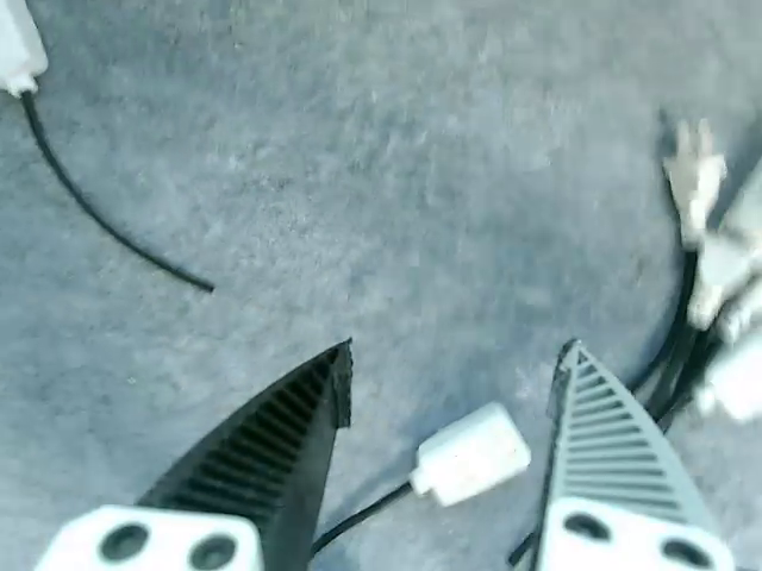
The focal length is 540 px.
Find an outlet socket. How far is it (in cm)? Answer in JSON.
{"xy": [470, 452], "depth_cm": 25.0}
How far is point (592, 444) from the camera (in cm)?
9.3
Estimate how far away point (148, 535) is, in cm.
7.4
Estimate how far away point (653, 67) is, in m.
0.240
